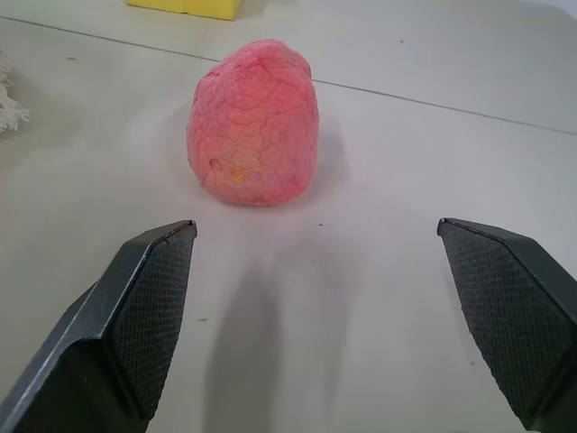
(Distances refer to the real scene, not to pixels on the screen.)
- What's the length of the vector from point (136, 390) to point (241, 342)?
- 6.0 cm
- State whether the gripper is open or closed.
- The gripper is open, with its two black fingers spread well apart.
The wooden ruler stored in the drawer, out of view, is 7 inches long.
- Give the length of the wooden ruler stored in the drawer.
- The wooden ruler is 7 inches long.
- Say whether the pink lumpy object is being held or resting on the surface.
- Resting on the surface
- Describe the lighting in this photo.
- The scene is lit by soft, diffuse light that leaves faint shadows on the pale surface.
